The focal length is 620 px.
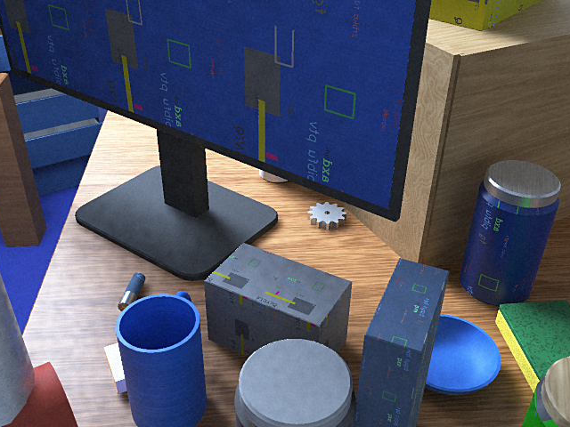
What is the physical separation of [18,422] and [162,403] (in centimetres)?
13.4

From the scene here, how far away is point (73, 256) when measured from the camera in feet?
2.383

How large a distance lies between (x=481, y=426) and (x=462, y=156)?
26.8cm

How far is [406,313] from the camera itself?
40.5 cm

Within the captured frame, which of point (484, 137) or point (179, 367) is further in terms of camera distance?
point (484, 137)

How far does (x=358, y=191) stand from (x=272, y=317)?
14.4cm

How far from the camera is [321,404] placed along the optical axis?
40.9cm

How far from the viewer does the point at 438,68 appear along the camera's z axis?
1.934 feet

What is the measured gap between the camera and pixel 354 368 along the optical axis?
590mm

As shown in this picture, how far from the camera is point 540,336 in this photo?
59.3cm

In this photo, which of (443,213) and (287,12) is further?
(443,213)

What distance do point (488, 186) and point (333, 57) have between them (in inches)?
8.18

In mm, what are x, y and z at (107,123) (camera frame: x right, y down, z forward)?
(-292, -149, 1017)

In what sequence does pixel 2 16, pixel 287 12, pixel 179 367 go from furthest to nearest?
pixel 2 16 → pixel 287 12 → pixel 179 367

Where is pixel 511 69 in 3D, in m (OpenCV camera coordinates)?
(0.226, -0.143, 0.610)

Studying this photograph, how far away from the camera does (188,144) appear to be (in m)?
0.721

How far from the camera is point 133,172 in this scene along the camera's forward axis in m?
0.889

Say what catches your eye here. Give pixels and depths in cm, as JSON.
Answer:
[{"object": "battery", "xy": [132, 291], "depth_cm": 65.7}, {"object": "jar", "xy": [508, 231], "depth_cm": 60.6}, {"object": "monitor", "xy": [234, 100], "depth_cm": 63.0}, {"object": "gear", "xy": [327, 216], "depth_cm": 78.4}]
